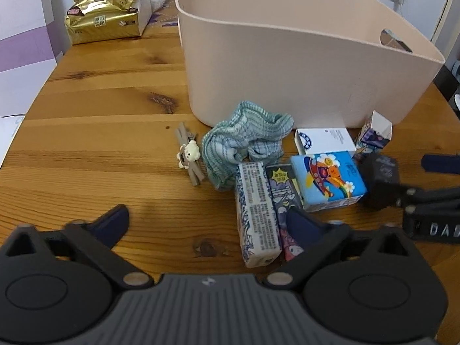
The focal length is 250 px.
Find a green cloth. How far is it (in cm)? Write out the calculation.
Location: (246, 141)
Edges: (204, 164), (289, 114)
Size in the image = √((289 − 204)² + (164 − 114)²) = 99 px
Physical size ≈ 7.1 cm
Depth = focal length × physical size ÷ size in the image = 250 × 7.1 ÷ 99 = 17.9 cm
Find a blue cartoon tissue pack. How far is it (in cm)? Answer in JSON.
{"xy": [327, 181], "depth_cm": 18.3}
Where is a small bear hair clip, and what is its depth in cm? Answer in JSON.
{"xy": [189, 153], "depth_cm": 20.1}
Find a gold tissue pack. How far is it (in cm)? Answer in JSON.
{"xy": [103, 20], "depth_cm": 32.9}
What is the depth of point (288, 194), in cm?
17.5
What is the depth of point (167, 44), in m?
0.345
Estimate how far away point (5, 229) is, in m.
0.166
